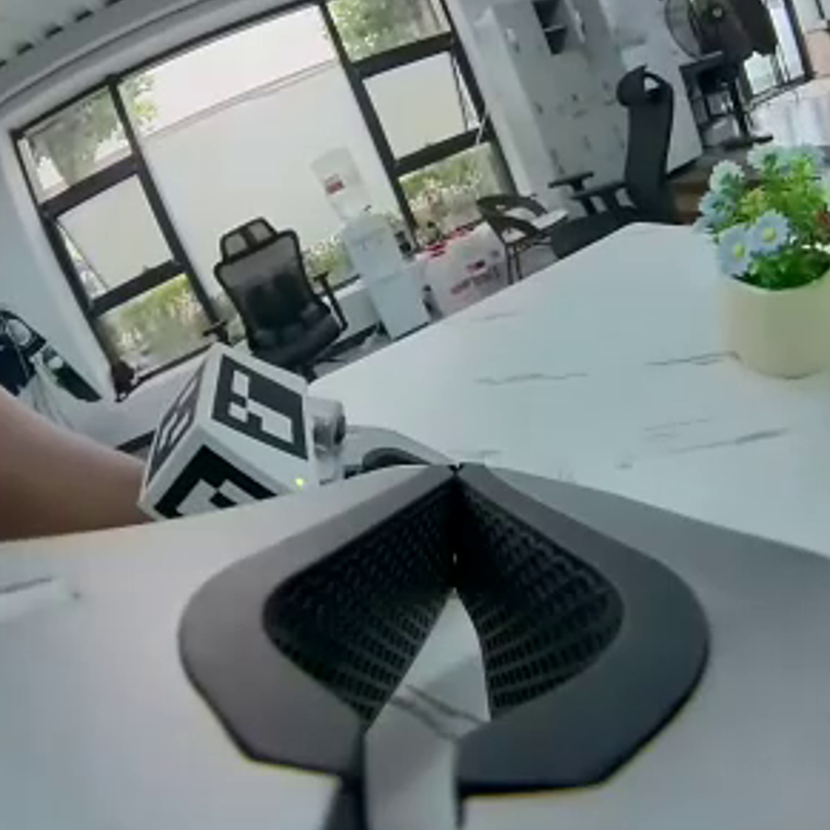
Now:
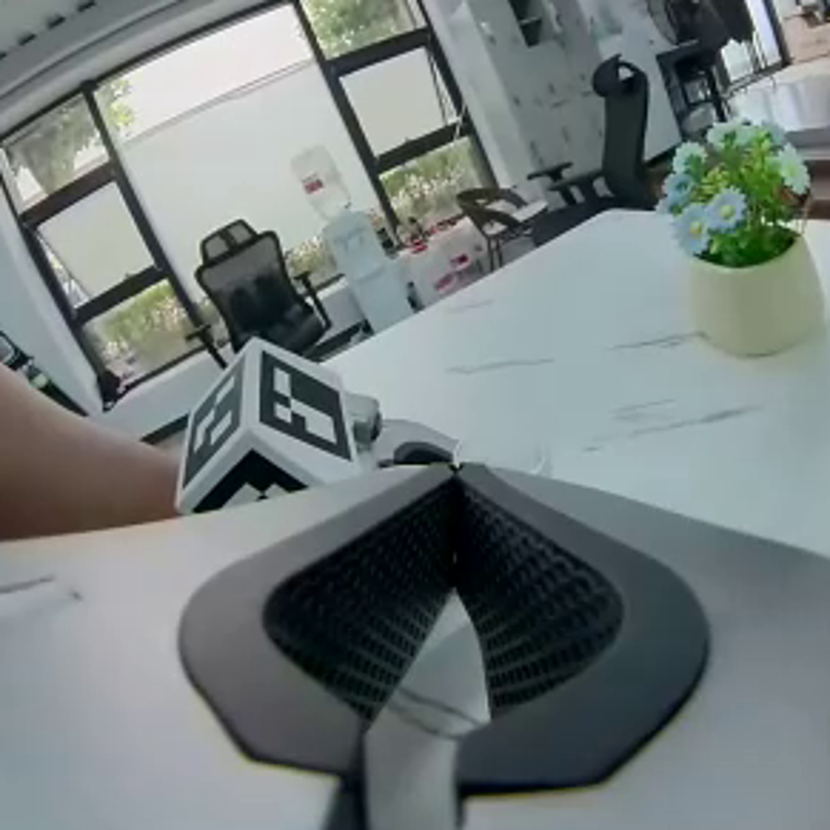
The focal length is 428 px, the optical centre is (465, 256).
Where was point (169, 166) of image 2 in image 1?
[191, 162]
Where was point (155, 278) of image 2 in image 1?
[173, 272]
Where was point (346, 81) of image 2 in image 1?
[369, 83]
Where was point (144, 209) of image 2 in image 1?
[164, 203]
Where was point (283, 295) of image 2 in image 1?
[300, 294]
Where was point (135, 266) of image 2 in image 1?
[153, 260]
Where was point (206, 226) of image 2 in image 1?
[226, 223]
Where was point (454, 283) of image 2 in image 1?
[472, 289]
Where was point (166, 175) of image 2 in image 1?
[188, 170]
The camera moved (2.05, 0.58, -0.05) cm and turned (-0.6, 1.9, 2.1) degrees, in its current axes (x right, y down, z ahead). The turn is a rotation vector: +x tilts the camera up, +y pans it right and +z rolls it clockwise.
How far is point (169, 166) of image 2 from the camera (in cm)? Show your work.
In image 1: (191, 162)
Lens distortion: too large to triangulate
Estimated depth ≈ 275.0 cm
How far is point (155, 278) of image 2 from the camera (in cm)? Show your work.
In image 1: (173, 272)
Lens distortion: too large to triangulate
Estimated depth ≈ 278.5 cm
